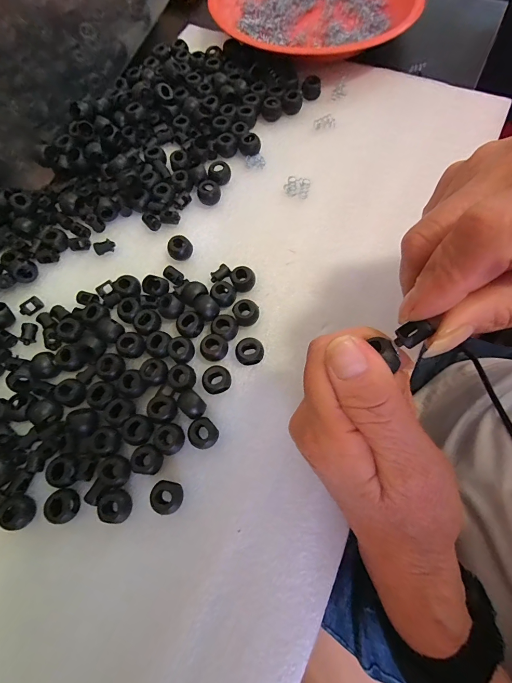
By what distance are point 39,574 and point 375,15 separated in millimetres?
515

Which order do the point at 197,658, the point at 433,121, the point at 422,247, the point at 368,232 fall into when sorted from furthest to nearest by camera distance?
the point at 433,121 → the point at 368,232 → the point at 197,658 → the point at 422,247

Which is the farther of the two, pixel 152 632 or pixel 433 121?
pixel 433 121

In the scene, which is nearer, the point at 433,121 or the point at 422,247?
the point at 422,247

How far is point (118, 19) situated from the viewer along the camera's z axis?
0.323 m

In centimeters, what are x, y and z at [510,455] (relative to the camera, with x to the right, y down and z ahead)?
(19.1, 8.6, 24.7)

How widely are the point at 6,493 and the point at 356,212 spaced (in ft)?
0.957

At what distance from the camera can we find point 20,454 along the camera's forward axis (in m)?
0.199

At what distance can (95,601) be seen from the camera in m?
0.173

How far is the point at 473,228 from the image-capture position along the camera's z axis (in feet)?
0.333

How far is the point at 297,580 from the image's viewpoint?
0.572ft

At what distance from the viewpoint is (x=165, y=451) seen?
190mm

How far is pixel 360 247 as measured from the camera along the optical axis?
23.6 cm

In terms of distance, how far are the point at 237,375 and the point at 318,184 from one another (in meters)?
0.160

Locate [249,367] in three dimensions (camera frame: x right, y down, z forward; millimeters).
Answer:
(-4, 17, 212)

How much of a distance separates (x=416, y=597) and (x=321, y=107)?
0.342 metres

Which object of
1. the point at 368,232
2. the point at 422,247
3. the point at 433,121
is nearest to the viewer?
the point at 422,247

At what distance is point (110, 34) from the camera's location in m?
0.316

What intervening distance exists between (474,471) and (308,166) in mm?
270

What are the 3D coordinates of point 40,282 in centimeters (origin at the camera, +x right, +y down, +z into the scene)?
(-16.0, -4.4, 24.5)

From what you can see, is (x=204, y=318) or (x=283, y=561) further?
(x=204, y=318)

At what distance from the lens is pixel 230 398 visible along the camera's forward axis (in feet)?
0.677

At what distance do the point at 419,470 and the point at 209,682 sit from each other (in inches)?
5.96
